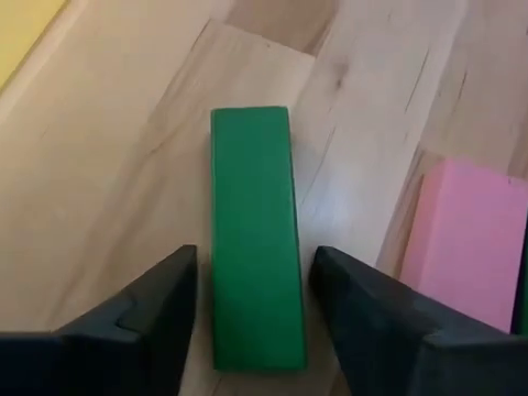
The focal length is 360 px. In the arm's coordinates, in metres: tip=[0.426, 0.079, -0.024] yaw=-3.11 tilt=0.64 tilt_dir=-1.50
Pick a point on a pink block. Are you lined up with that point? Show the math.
Pink block: at (466, 235)
Spot straight below the gripper: (261, 263)
Gap right in the image ≈ 0.048 m
Gap up in the image ≈ 0.003 m
Image right, in the arm's axes = (cos(yaw), sin(yaw)) = (cos(-3.11), sin(-3.11)) = (-1.000, -0.032)
Image up, in the arm's axes = (-sin(yaw), cos(yaw)) = (0.032, -1.000)
Move = gap right · image right + gap up · image up = 0.048 · (-1.000, -0.032) + 0.003 · (0.032, -1.000) = (-0.048, -0.005) m
Target = tip + move = (0.426, 0.079) + (-0.048, -0.005) = (0.378, 0.074) m
Distance to move = √((-0.048)² + (-0.005)²) = 0.048 m
Lined up (within 0.02 m)? 0.048 ≥ 0.02, so no
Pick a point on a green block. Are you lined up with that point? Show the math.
Green block: at (260, 326)
Spot straight below the gripper: (261, 263)
Gap right in the image ≈ -0.003 m
Gap up in the image ≈ -0.017 m
Image right, in the arm's axes = (cos(yaw), sin(yaw)) = (cos(-3.11), sin(-3.11)) = (-1.000, -0.032)
Image up, in the arm's axes = (-sin(yaw), cos(yaw)) = (0.032, -1.000)
Move = gap right · image right + gap up · image up = -0.003 · (-1.000, -0.032) + (-0.017) · (0.032, -1.000) = (0.002, 0.017) m
Target = tip + move = (0.426, 0.079) + (0.002, 0.017) = (0.428, 0.096) m
Distance to move = √(0.002² + 0.017²) = 0.017 m
Lined up (within 0.02 m)? 0.017 < 0.02, so yes
